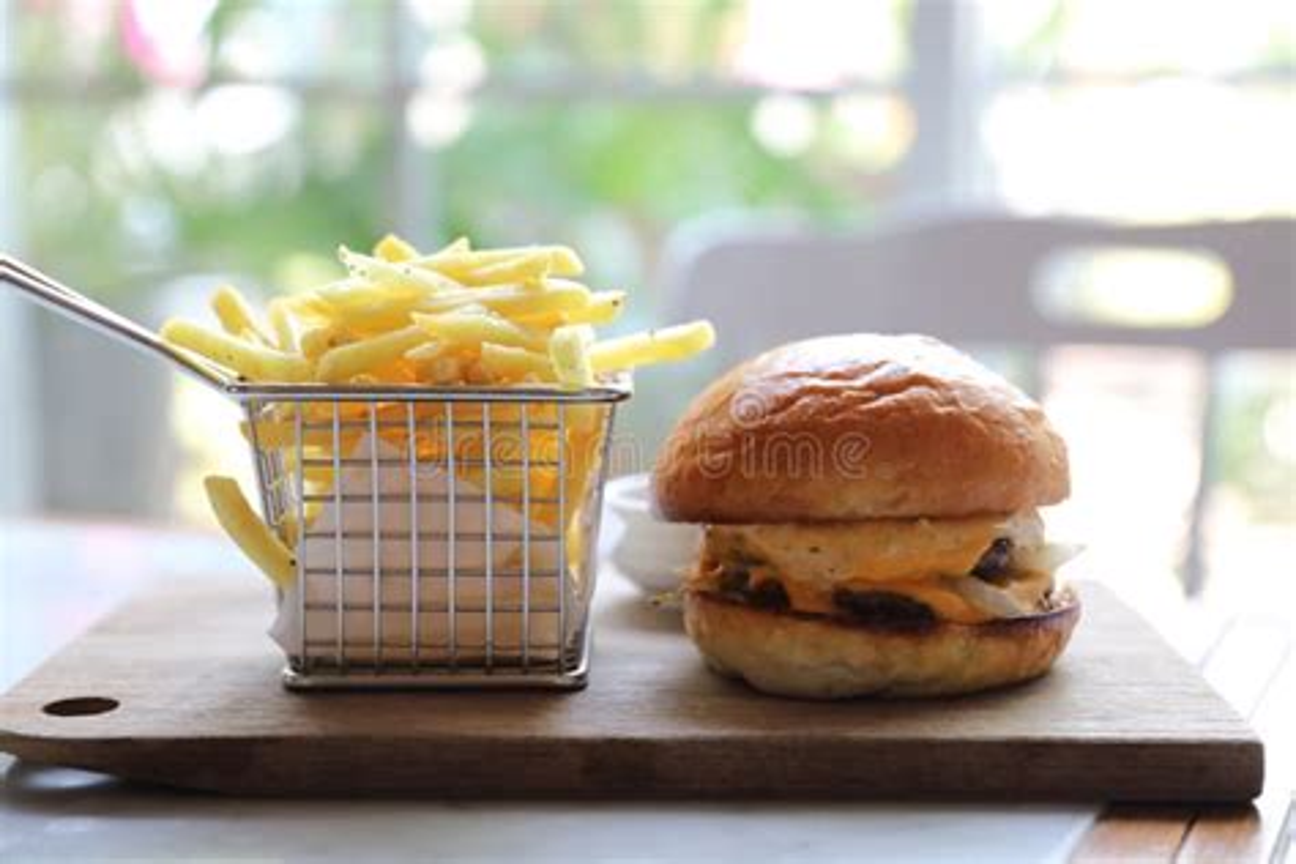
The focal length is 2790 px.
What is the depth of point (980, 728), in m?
0.70
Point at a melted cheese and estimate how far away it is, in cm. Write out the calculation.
Position in the image: (879, 561)
Edge pixels: (704, 556), (1051, 572)
Span in the image = √((1051 − 704)² + (572 − 556)²) = 347 px
Physical span ≈ 9.0 cm
Distance = focal length × physical span ÷ span in the image = 2790 × 9.0 ÷ 347 = 72.4 cm
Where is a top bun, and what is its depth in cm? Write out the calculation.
Position in the image: (857, 438)
Edge pixels: (665, 444), (1054, 433)
Span in the image = √((1054 − 665)² + (444 − 433)²) = 389 px
Physical span ≈ 10.1 cm
Distance = focal length × physical span ÷ span in the image = 2790 × 10.1 ÷ 389 = 72.4 cm
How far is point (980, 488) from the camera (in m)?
0.72
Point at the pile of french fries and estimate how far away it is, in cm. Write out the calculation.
Position in the image: (425, 351)
Edge pixels: (168, 340), (704, 324)
Span in the image = √((704 − 168)² + (340 − 324)²) = 536 px
Physical span ≈ 14.0 cm
Distance = focal length × physical span ÷ span in the image = 2790 × 14.0 ÷ 536 = 72.9 cm
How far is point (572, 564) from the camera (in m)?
0.76
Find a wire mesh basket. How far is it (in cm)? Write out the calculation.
Position in the image: (436, 531)
Edge pixels: (266, 518), (594, 545)
Span in the image = √((594 − 266)² + (545 − 518)²) = 329 px
Physical span ≈ 8.8 cm
Distance = focal length × physical span ÷ span in the image = 2790 × 8.8 ÷ 329 = 74.6 cm
